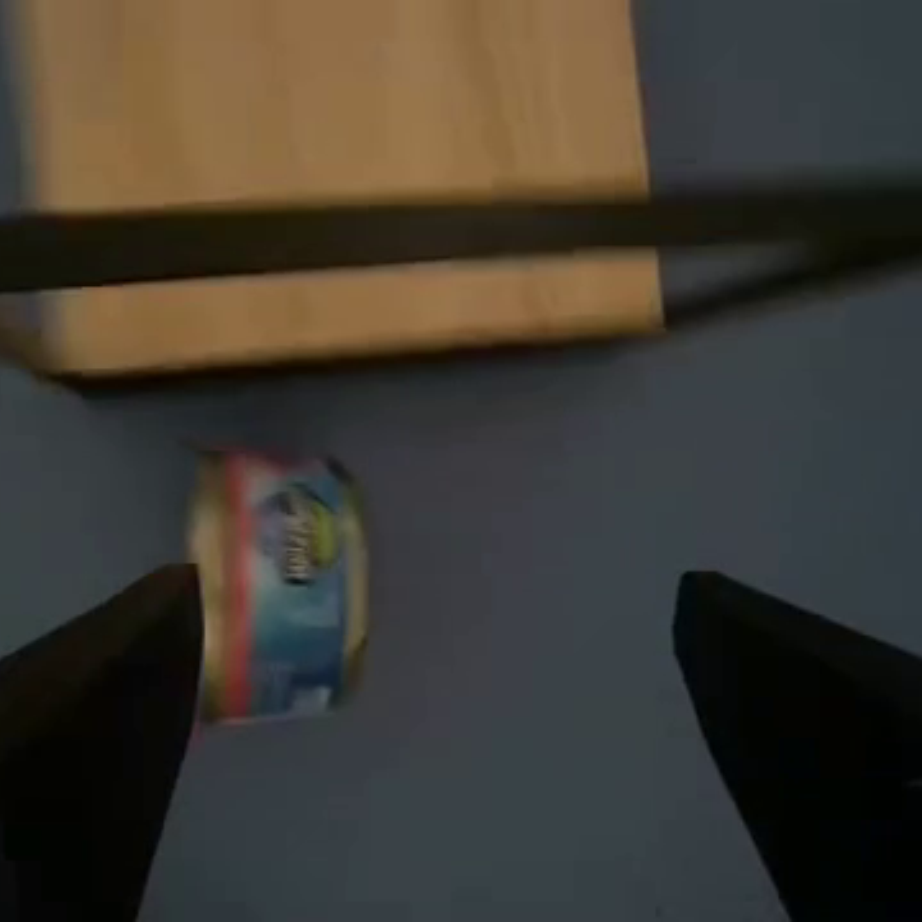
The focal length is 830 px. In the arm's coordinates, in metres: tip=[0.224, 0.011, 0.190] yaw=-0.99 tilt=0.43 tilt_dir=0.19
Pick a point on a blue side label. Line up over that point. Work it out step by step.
Blue side label: at (285, 587)
Where the gripper would land: (338, 560)
Offset right in the picture ~ -0.014 m
Offset up in the picture ~ -0.007 m
Picture right, in the arm's axes = (cos(yaw), sin(yaw)) = (cos(-0.99), sin(-0.99)) = (0.549, -0.836)
Picture up, in the arm's axes = (-sin(yaw), cos(yaw)) = (0.836, 0.549)
Move = offset right * picture right + offset up * picture up = -0.014 * (0.549, -0.836) + (-0.007) * (0.836, 0.549) = (-0.014, 0.008) m
New position = tip + move = (0.224, 0.011) + (-0.014, 0.008) = (0.210, 0.019) m
Distance to move = sqrt((-0.014)**2 + 0.008**2) = 0.016 m
Lined up to begin with (within 0.02 m)? 0.016 < 0.02, so yes
